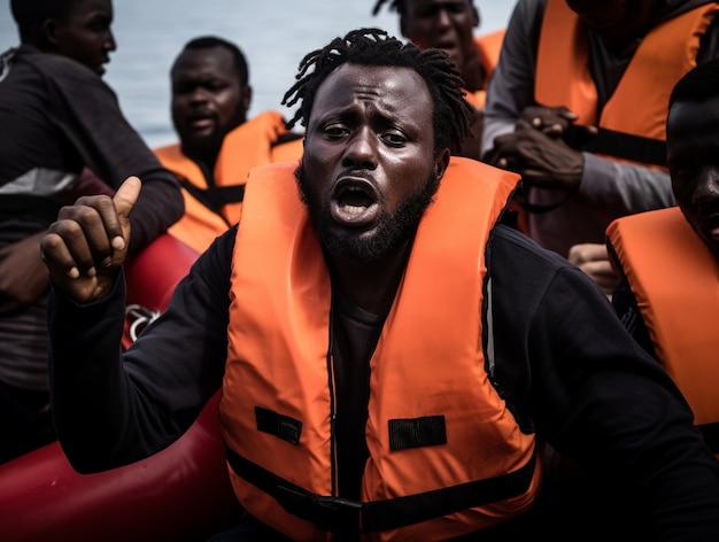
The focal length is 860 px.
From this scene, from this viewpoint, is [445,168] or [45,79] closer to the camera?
[445,168]

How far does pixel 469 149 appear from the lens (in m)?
3.08

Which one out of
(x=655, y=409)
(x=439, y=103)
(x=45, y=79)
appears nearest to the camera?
(x=655, y=409)

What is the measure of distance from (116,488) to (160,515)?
0.38 feet

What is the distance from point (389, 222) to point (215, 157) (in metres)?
2.24

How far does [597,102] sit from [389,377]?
1314 mm

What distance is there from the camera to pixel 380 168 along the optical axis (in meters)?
1.52

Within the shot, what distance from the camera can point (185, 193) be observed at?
3.34m

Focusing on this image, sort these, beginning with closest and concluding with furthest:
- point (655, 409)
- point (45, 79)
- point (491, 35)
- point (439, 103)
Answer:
point (655, 409), point (439, 103), point (45, 79), point (491, 35)

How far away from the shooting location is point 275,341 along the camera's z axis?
1.51 metres

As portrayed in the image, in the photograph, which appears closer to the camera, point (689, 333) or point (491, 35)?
point (689, 333)

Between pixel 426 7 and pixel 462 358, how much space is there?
7.86 feet

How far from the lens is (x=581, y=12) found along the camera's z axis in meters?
2.25

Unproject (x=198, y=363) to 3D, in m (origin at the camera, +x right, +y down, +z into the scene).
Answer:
(-0.30, 0.17, 1.58)

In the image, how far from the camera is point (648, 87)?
87.4 inches

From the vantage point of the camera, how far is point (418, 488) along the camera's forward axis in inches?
56.0

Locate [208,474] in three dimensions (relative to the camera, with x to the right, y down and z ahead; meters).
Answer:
(-0.34, 0.46, 1.94)

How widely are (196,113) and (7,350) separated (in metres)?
1.66

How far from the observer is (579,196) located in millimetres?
2299

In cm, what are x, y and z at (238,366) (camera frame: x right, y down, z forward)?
(-22, 17, 153)

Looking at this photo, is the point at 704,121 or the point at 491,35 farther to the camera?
the point at 491,35

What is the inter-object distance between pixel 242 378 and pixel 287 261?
9.0 inches

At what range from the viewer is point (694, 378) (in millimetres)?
1593
